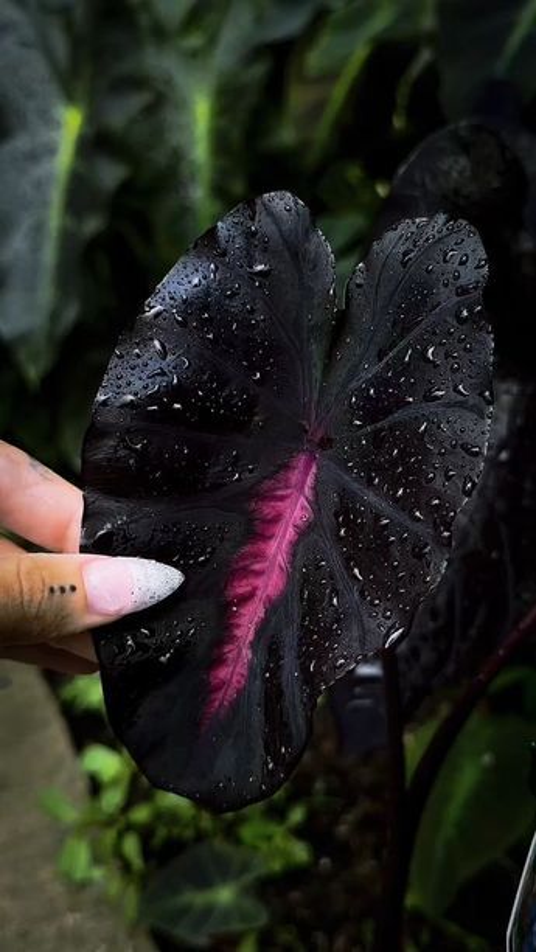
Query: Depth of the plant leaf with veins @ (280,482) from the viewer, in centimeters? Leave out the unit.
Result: 44.0
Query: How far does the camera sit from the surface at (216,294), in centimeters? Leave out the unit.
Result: 44.9
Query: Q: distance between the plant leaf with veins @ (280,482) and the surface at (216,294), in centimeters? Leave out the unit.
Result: 5.2
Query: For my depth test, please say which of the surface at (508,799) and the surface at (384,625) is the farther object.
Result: surface at (508,799)
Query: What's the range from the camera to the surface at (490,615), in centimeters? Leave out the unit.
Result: 57.9
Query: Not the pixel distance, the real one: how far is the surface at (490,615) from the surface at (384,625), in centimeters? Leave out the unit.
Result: 18.1
